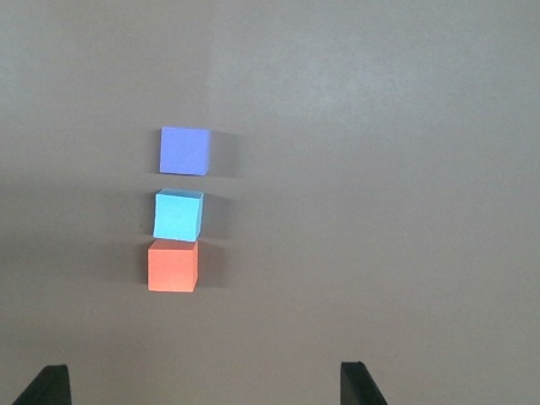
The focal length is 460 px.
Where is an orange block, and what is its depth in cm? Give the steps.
Pixel: (174, 261)
Opposite edges: (172, 240), (172, 290)
Apparent span = 290 - 240 = 50 px
True span: about 6.9 cm
Depth = focal length * true span / apparent span = 460 * 6.9 / 50 = 63.5 cm
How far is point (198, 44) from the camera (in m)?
0.64
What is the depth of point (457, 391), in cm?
71.2
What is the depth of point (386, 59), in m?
0.63
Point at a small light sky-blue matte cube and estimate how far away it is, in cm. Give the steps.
Pixel: (177, 207)
Opposite edges: (176, 239), (180, 190)
Apparent span = sqrt((180 - 176)^2 + (239 - 190)^2) = 49 px
True span: about 6.7 cm
Depth = focal length * true span / apparent span = 460 * 6.7 / 49 = 62.9 cm
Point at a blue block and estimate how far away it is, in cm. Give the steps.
Pixel: (184, 146)
Opposite edges: (160, 149), (208, 152)
Apparent span = sqrt((208 - 160)^2 + (152 - 149)^2) = 48 px
True span: about 6.4 cm
Depth = focal length * true span / apparent span = 460 * 6.4 / 48 = 61.3 cm
